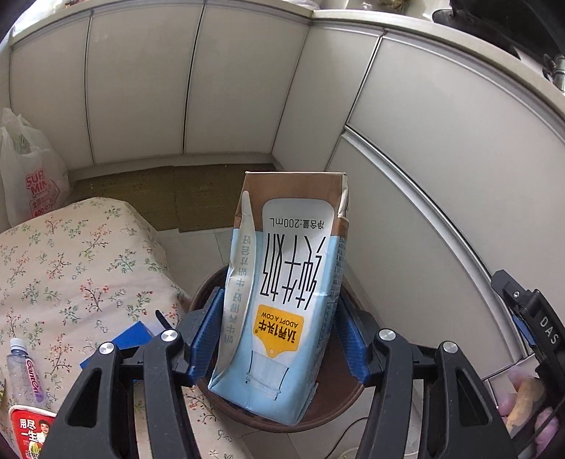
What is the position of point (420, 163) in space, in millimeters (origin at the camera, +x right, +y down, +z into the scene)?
(295, -143, 402)

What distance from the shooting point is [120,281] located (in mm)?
269

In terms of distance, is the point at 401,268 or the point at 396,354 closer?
the point at 396,354

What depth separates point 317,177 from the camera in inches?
3.58

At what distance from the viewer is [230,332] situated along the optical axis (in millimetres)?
96

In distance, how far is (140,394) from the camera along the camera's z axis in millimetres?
176

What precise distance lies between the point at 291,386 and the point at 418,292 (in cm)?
47.6

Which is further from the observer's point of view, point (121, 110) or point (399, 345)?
point (121, 110)

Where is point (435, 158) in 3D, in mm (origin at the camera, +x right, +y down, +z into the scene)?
(311, -146, 368)

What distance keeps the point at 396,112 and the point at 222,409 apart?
2.050 ft

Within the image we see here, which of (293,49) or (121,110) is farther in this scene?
(293,49)

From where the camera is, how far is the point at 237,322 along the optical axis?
0.316 feet

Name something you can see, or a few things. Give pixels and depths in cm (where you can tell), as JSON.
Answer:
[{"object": "milk carton", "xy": [286, 294], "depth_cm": 9.0}, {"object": "white plastic bag", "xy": [28, 177]}, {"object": "red-lidded cup", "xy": [29, 433]}, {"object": "small water bottle", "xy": [24, 371]}, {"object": "floral cloth", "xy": [81, 272]}, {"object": "brown bin", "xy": [347, 396], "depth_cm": 22.5}]

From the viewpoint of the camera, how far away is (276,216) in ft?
0.317

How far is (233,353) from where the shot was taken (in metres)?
0.093

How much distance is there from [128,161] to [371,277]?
99.5cm

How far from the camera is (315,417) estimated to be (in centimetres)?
20.4

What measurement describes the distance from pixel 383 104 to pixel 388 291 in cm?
46.8
